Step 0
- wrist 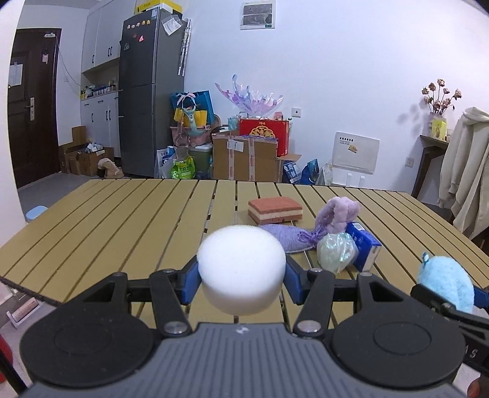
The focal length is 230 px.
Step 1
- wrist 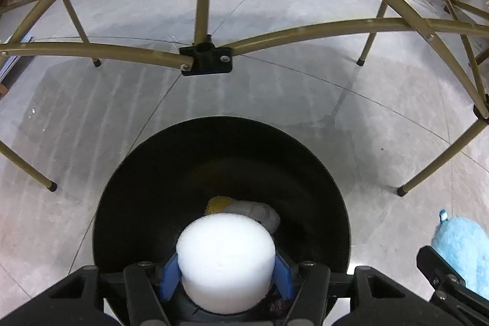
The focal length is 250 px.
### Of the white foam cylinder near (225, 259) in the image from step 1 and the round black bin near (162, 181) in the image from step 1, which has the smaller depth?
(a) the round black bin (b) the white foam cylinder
(b) the white foam cylinder

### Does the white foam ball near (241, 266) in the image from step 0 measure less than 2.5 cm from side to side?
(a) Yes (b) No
(b) No

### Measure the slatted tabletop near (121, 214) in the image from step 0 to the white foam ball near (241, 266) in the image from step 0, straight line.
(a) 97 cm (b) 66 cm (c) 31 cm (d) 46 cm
(d) 46 cm

